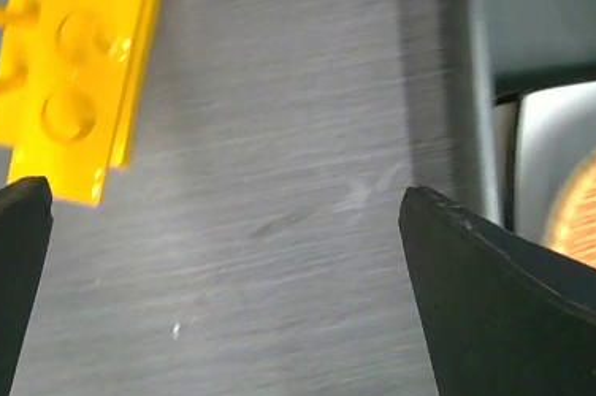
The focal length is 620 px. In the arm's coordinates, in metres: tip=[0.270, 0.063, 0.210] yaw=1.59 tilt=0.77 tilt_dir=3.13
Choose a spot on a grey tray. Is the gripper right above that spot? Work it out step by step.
Grey tray: pixel (553, 15)
Where the gripper would land: (216, 120)
Offset right in the picture ≈ 0.189 m
Offset up in the picture ≈ 0.060 m
Picture right, in the arm's axes = (cos(yaw), sin(yaw)) = (cos(1.59), sin(1.59)) = (-0.019, 1.000)
Picture up, in the arm's axes = (-sin(yaw), cos(yaw)) = (-1.000, -0.019)
Move = offset right · picture right + offset up · picture up = 0.189 · (-0.019, 1.000) + 0.060 · (-1.000, -0.019) = (-0.064, 0.188) m
Target = tip + move = (0.270, 0.063) + (-0.064, 0.188) = (0.206, 0.251) m
Distance to move = √((-0.064)² + 0.188²) = 0.199 m
Lined up (within 0.02 m)? 0.199 ≥ 0.02, so no
